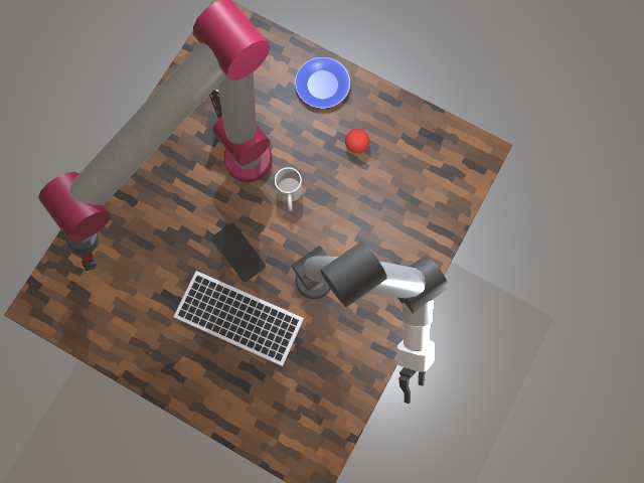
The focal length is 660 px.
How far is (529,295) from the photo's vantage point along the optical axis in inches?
93.76

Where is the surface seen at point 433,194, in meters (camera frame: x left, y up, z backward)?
(-0.293, 0.123, -1.730)

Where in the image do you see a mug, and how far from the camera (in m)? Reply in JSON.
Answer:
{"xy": [288, 184], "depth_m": 1.729}

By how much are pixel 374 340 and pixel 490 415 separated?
2.839 feet

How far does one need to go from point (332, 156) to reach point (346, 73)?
0.23 m

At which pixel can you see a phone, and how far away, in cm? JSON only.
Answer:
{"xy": [238, 252], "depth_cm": 168.5}

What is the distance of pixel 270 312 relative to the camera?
164.6 cm

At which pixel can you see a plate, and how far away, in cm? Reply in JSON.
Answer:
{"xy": [322, 83], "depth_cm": 179.2}

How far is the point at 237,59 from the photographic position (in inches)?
45.10

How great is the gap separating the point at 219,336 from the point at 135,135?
60.7 cm

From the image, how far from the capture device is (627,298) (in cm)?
238.1

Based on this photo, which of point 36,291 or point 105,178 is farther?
point 36,291

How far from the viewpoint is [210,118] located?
1772mm

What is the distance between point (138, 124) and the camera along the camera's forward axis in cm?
121.5

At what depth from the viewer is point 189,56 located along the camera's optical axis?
1.18 meters

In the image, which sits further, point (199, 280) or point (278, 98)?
point (278, 98)

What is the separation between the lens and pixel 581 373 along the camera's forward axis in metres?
2.32

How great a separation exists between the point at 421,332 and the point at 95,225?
680 mm

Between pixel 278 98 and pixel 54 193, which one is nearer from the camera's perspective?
pixel 54 193

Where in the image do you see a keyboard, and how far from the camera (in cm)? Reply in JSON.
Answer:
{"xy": [238, 318], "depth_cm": 164.2}

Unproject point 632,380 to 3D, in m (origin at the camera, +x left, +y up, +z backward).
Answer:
(-1.097, -0.493, -2.318)
